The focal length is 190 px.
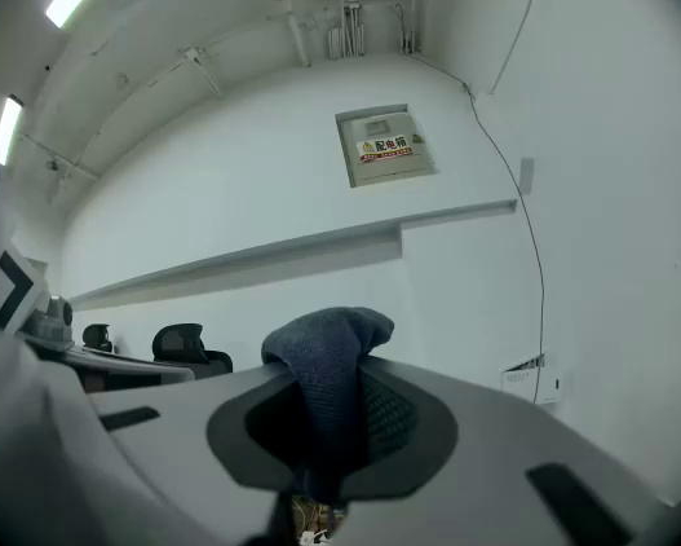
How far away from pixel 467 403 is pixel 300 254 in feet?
3.366

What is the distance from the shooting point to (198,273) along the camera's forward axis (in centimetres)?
109.3

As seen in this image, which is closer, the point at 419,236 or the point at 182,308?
the point at 419,236

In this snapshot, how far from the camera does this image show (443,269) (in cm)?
83.8

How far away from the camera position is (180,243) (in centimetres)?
97.3

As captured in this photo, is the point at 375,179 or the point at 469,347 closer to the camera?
the point at 469,347

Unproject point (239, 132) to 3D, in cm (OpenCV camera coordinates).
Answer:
(-69.7, -95.5, 105.7)

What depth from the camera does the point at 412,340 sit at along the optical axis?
35.62 inches

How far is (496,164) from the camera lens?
2.685 feet

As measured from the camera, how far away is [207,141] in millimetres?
1091

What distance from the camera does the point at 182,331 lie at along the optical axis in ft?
2.432

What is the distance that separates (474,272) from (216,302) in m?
1.402

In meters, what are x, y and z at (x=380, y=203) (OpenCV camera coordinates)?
(0.186, -0.318, 0.857)

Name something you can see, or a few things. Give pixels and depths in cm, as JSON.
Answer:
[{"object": "cloth", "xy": [327, 348], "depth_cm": 8.9}]

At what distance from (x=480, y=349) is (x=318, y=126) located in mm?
1478

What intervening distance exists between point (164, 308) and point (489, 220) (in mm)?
2078

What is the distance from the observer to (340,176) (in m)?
0.905

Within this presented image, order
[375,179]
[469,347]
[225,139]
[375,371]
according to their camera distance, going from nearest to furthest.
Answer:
[375,371] → [469,347] → [375,179] → [225,139]
